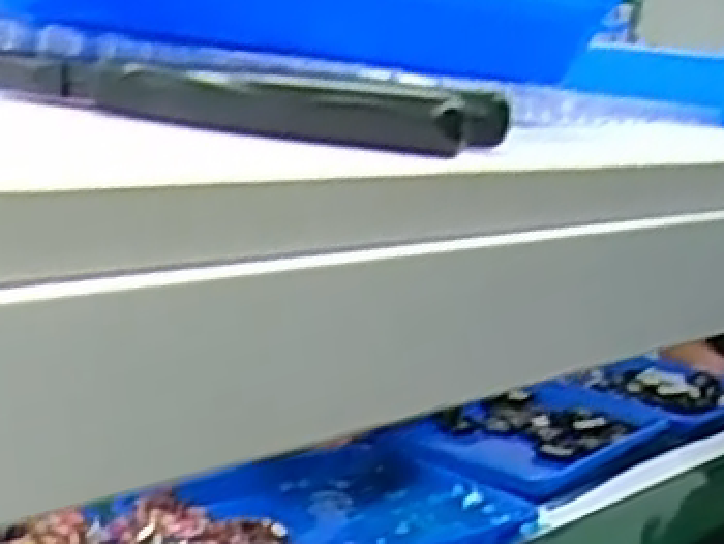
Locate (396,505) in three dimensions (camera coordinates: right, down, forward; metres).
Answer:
(0.032, 0.224, 1.230)

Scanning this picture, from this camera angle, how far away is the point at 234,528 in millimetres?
1070

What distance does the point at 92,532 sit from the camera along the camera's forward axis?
1036mm

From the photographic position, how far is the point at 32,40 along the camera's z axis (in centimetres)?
44.0

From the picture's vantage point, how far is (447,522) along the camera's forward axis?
1.185m

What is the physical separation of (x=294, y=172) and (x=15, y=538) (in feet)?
2.430

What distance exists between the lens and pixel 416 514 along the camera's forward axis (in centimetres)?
120.7

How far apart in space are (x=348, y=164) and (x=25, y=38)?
165 millimetres

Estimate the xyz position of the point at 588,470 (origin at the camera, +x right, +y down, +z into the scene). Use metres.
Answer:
(0.241, 0.212, 1.386)

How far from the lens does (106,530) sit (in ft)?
3.404

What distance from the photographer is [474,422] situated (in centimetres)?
151.1

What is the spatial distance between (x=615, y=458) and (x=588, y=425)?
5.6cm

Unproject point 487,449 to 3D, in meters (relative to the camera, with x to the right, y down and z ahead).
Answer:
(0.139, 0.199, 1.446)

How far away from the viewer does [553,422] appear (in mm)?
1495

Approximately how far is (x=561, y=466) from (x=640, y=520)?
0.666m

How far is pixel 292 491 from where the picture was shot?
4.139 feet
